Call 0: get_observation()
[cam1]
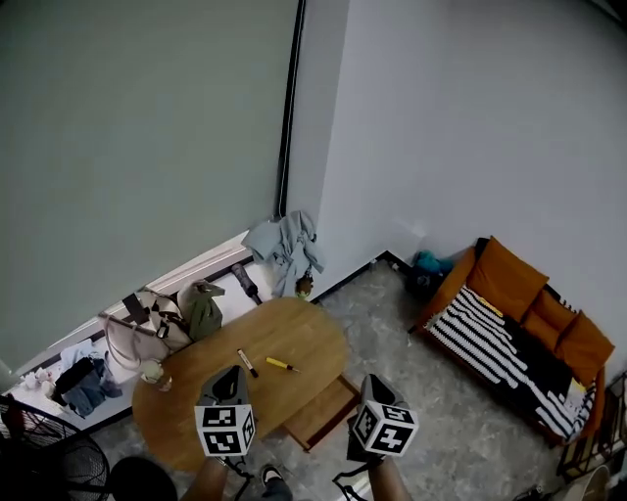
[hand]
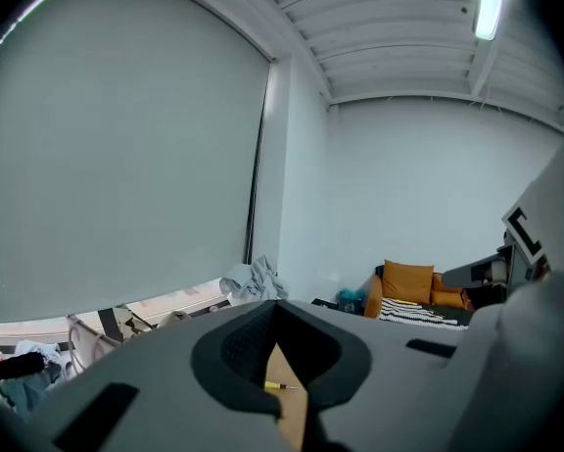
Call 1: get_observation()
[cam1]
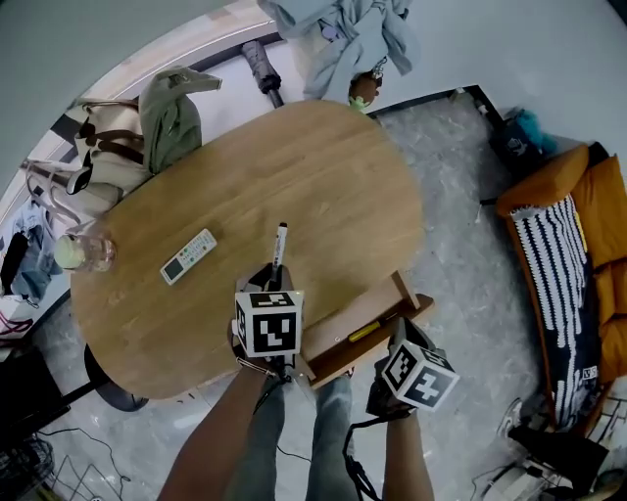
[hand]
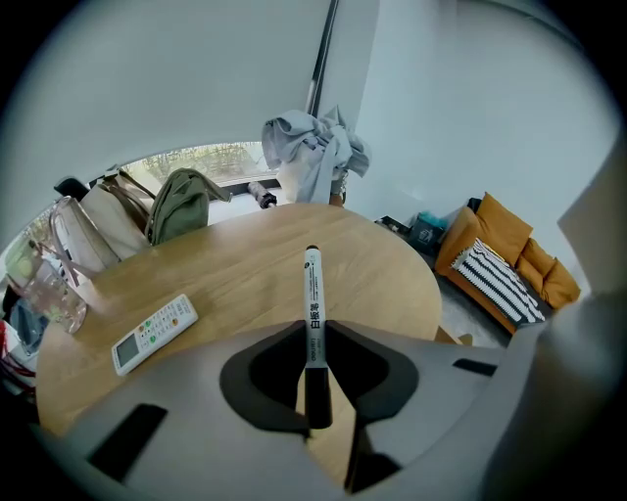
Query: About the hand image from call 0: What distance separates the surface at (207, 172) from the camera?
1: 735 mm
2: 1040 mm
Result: 1
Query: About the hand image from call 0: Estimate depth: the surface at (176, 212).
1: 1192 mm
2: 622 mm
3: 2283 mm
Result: 2
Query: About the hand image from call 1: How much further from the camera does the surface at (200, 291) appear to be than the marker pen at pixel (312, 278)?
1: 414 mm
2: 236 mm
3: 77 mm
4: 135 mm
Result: 3
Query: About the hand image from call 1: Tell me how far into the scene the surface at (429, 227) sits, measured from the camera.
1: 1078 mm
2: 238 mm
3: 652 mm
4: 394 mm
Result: 1
